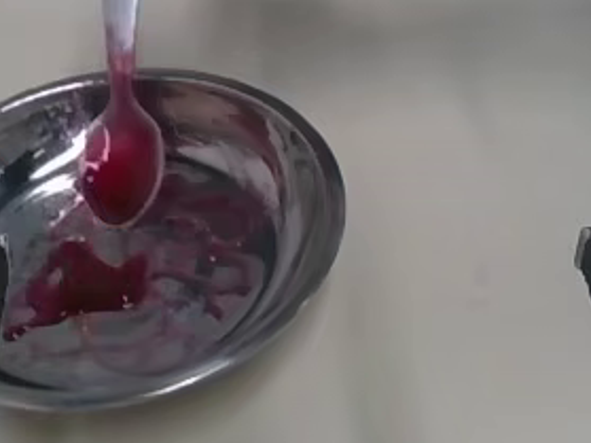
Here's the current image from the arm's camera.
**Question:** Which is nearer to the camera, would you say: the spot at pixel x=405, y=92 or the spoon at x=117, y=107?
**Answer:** The spoon at x=117, y=107

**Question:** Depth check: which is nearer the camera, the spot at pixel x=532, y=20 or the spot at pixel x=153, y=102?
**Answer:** The spot at pixel x=153, y=102

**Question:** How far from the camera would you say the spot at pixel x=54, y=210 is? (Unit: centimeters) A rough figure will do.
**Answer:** 26 cm

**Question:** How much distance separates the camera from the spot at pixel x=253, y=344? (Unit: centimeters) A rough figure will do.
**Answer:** 21 cm

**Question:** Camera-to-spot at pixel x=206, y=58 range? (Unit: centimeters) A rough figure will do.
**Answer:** 33 cm

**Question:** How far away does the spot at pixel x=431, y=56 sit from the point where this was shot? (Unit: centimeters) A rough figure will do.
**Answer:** 33 cm

